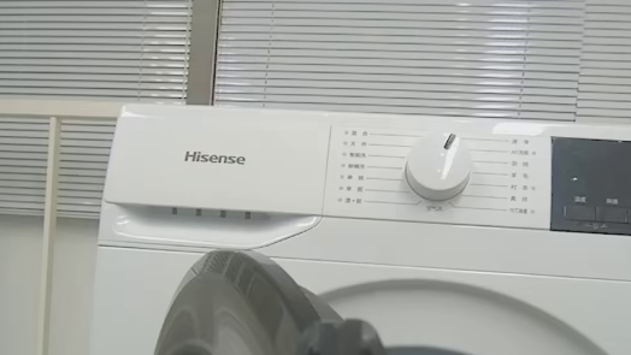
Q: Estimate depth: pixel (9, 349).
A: 1.46 m.
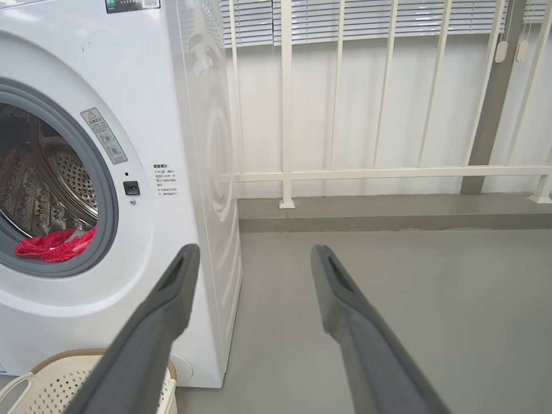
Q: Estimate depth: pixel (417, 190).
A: 1.57 m.
